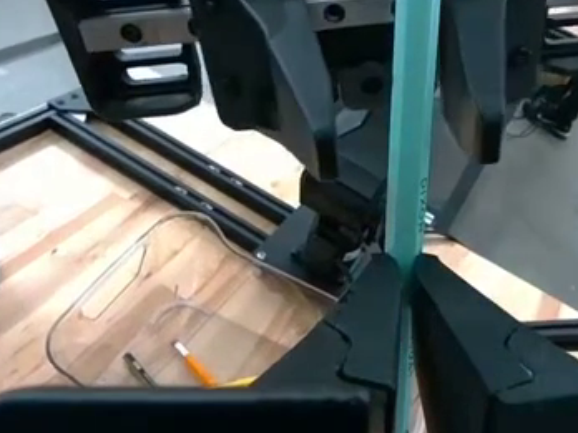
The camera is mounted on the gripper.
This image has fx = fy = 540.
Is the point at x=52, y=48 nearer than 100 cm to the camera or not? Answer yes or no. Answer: no
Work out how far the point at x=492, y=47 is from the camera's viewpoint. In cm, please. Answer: approx. 11.9 cm
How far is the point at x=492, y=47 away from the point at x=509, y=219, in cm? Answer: approx. 221.0 cm
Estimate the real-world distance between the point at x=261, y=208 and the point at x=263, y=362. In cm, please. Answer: approx. 19.7 cm
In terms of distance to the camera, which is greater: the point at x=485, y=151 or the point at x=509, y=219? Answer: the point at x=509, y=219
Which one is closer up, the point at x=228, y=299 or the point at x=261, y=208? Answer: the point at x=228, y=299
